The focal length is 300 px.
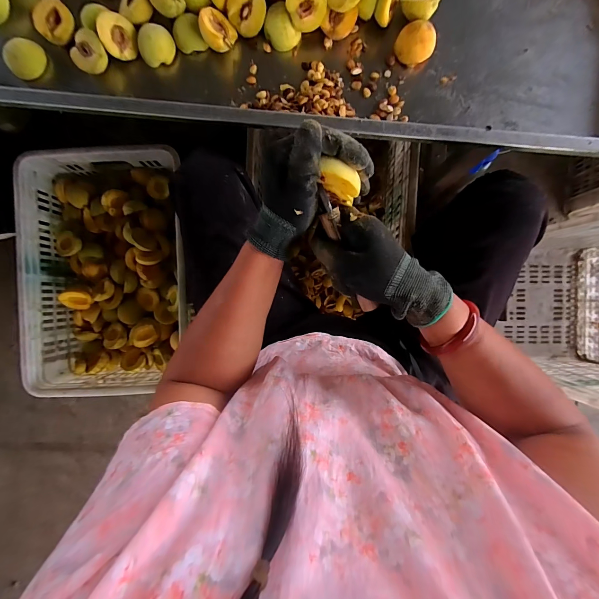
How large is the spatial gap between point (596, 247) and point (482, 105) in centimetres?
61.9

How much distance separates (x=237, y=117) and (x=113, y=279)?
0.464 m

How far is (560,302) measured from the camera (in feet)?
2.833

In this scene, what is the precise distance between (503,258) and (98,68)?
67.9cm

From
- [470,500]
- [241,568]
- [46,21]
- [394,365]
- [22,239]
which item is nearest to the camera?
[241,568]

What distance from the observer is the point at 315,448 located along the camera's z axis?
0.240 meters

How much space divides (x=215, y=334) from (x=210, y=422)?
0.093 metres

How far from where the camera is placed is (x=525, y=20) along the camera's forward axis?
494 mm

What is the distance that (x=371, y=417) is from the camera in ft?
0.968

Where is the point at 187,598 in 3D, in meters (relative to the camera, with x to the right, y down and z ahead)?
(-0.055, 0.147, 0.149)

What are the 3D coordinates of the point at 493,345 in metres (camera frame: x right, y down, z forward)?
(0.187, 0.045, 0.293)

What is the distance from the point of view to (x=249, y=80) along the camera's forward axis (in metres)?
0.496

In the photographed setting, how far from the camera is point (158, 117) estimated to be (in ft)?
1.548

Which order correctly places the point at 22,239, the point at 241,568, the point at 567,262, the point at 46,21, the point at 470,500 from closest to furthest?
1. the point at 241,568
2. the point at 470,500
3. the point at 46,21
4. the point at 22,239
5. the point at 567,262

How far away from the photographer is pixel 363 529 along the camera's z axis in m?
0.198

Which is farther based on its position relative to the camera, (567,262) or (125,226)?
(567,262)

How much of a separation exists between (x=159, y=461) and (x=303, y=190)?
236mm

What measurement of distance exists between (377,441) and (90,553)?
214 mm

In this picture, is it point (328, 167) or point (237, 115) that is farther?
point (237, 115)

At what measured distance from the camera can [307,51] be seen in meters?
0.499

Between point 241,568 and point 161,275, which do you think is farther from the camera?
point 161,275

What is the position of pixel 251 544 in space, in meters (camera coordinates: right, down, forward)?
(-0.028, 0.142, 0.175)

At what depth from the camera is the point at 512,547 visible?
0.586ft
